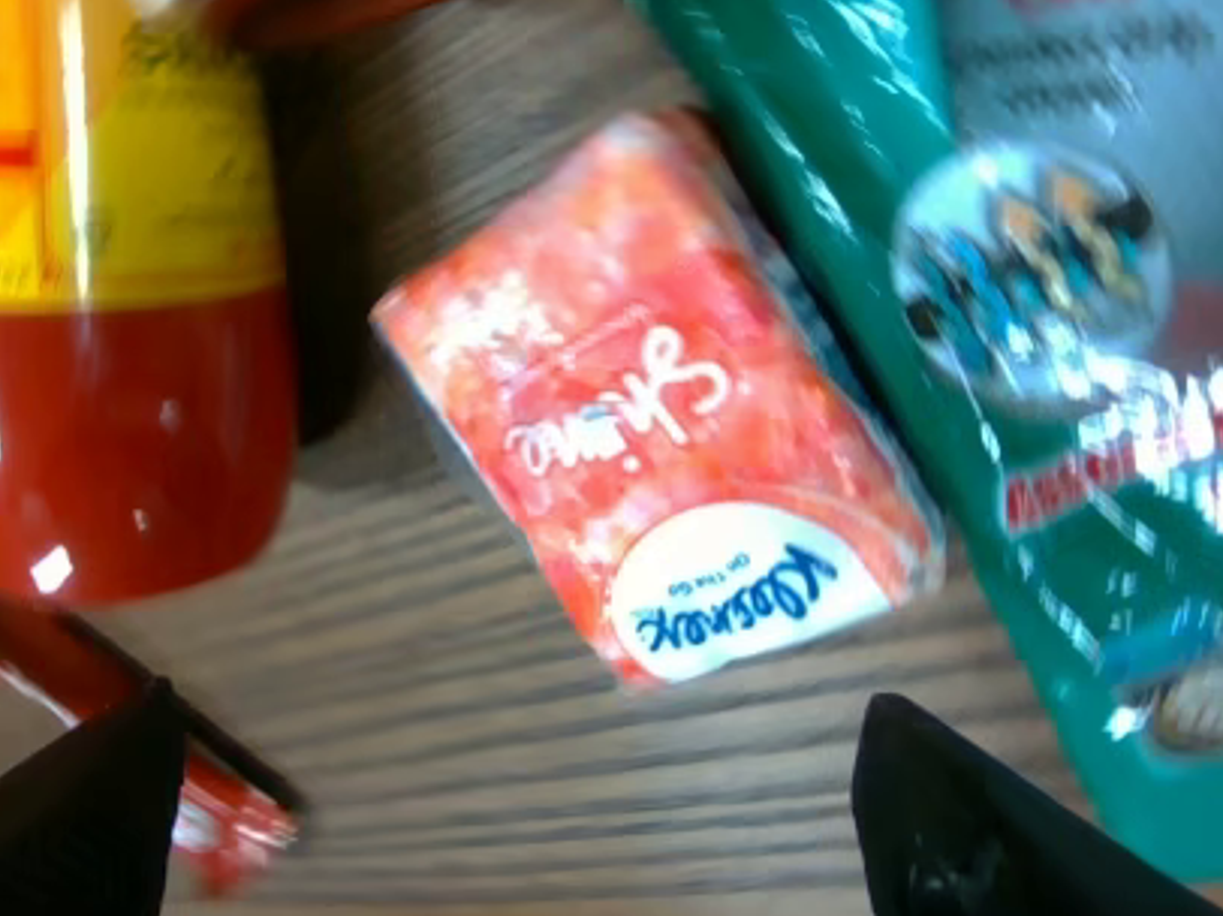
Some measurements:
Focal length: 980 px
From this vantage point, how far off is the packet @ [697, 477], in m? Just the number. 0.131
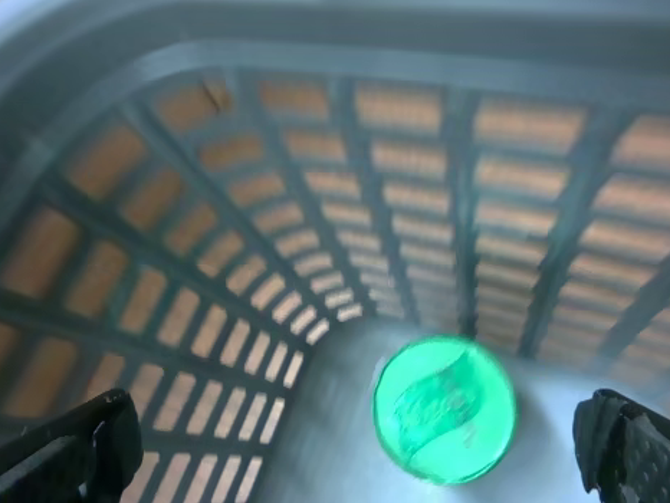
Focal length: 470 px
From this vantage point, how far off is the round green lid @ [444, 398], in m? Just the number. 0.210
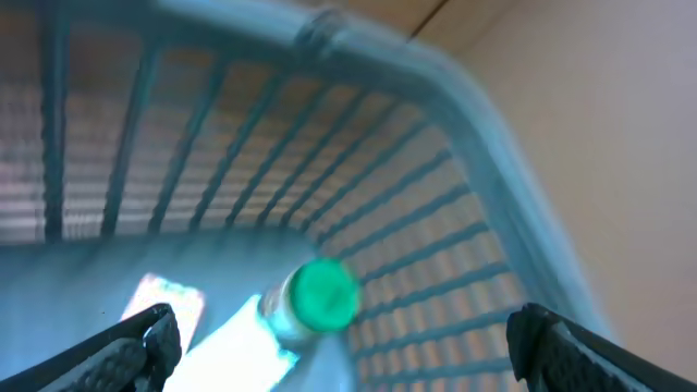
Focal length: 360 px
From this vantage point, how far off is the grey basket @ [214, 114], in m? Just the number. 0.228
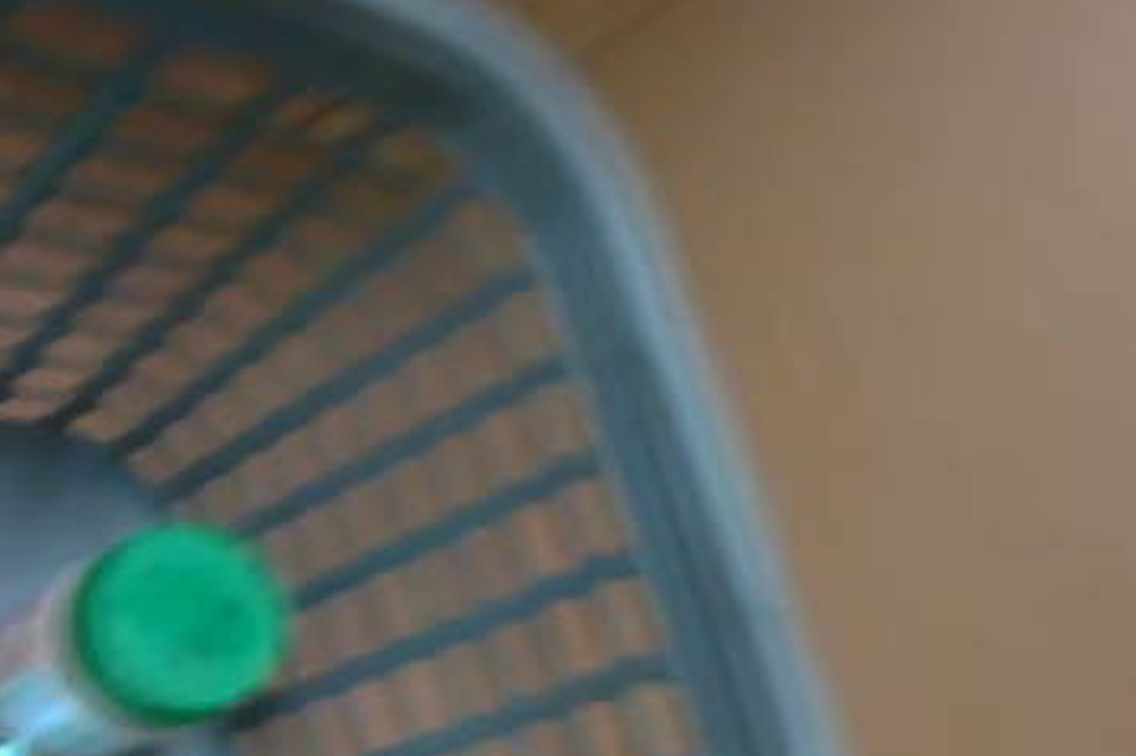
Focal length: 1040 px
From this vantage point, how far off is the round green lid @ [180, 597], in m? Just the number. 0.341
